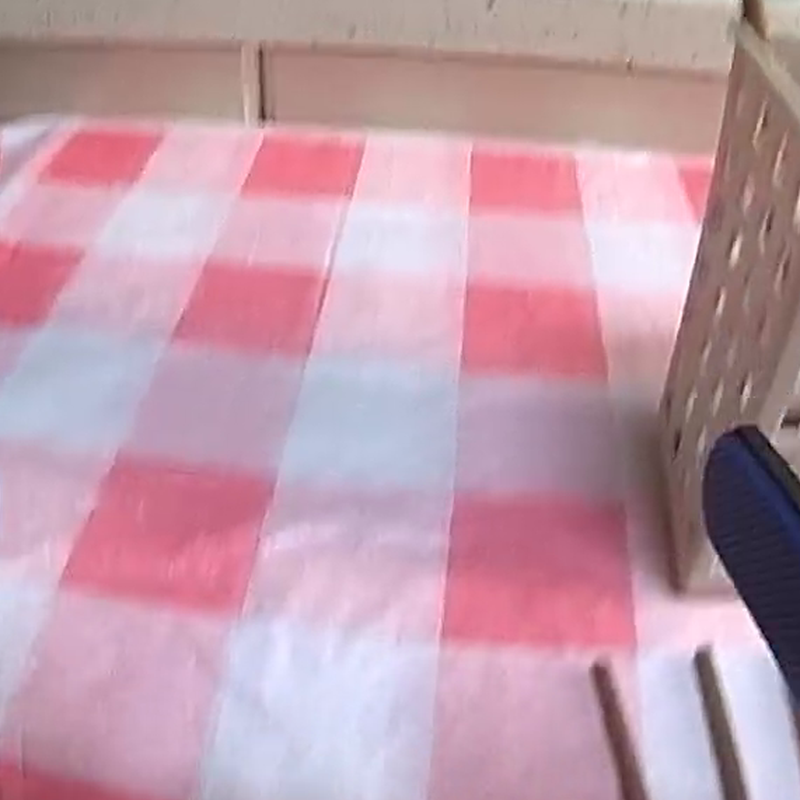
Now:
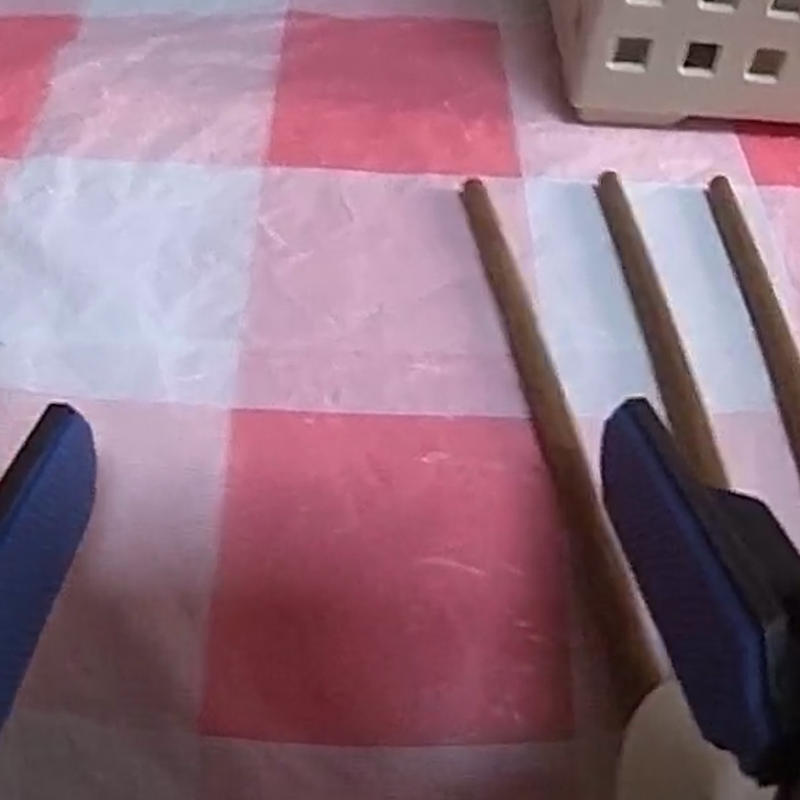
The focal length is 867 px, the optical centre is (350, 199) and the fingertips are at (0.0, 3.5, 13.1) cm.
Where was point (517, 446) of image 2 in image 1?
out of view
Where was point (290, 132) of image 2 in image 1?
[460, 611]
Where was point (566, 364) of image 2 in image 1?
out of view
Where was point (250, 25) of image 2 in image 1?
[422, 502]
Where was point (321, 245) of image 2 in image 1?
[486, 714]
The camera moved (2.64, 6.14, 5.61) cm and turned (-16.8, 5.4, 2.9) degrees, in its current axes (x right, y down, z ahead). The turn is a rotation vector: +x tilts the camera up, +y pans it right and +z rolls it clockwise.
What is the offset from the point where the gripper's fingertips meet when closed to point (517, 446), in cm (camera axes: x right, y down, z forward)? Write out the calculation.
Match in image 1: out of view, so can't triangulate
Depth by eye: about 14.5 cm
Right of the camera: about 2.9 cm
Down from the camera: about 4.3 cm
Offset = (right, down, depth) - fingertips = (2.9, 4.3, 14.5) - (0.0, 3.5, 13.1) = (2.9, 0.8, 1.4) cm
Between the fingers? maybe
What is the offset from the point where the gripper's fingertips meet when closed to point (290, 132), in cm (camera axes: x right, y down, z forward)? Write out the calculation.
Match in image 1: (460, 611)
Lens distortion: too large to triangulate
Depth by eye: about 19.7 cm
Right of the camera = (x - centre x) * depth / focal length = (290 - 350) * 19.7 / 867 = -1.4 cm
Down from the camera = (y - centre y) * depth / focal length = (132 - 199) * 19.7 / 867 = -1.5 cm
Offset = (right, down, depth) - fingertips = (-1.4, -1.5, 19.7) - (0.0, 3.5, 13.1) = (-1.4, -5.0, 6.6) cm
Between the fingers? no
